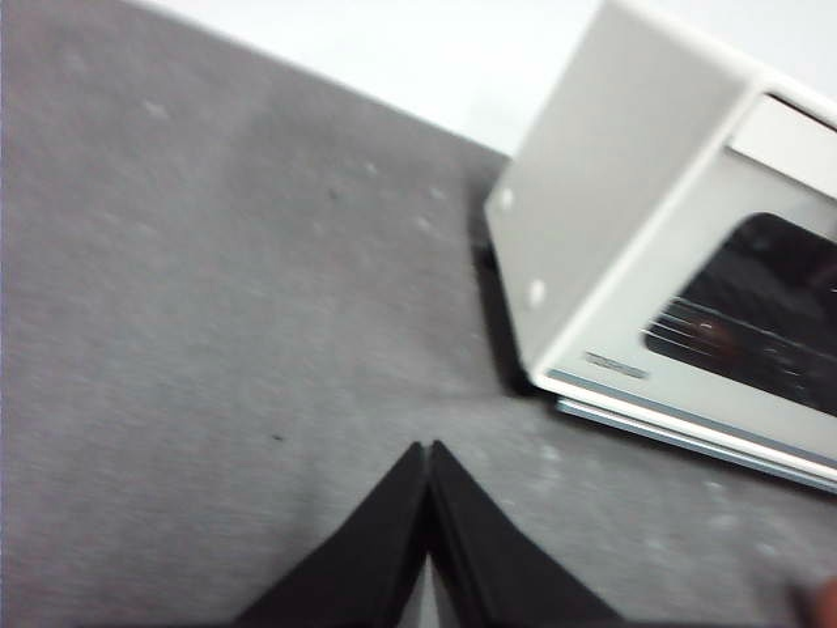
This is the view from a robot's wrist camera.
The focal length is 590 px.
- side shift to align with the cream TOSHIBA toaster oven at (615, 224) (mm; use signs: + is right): +89
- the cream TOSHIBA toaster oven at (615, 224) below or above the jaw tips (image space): above
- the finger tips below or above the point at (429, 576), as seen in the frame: above
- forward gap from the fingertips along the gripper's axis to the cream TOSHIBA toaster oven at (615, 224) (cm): 18.0
